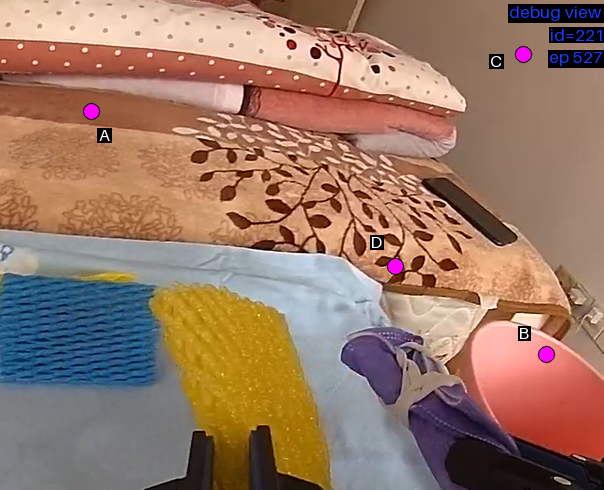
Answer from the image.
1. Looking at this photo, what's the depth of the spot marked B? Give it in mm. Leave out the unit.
426
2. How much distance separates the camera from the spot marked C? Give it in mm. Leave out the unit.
1614
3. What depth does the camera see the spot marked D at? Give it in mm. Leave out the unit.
516
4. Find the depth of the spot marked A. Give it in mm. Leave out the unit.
495
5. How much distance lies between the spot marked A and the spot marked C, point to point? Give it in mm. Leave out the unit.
1648
